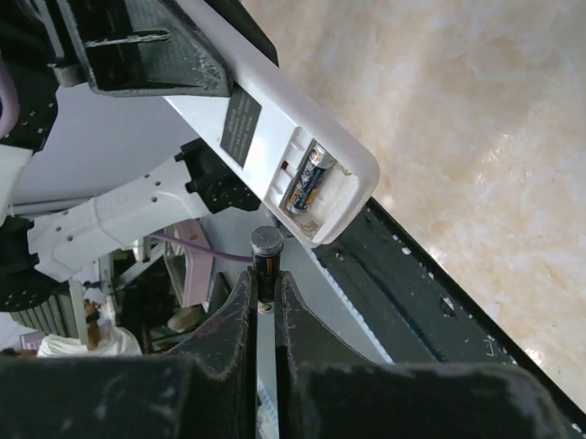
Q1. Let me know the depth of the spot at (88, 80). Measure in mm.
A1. 188 mm

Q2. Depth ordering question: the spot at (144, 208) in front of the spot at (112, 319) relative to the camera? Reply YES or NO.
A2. YES

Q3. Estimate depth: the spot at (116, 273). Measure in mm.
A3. 2893 mm

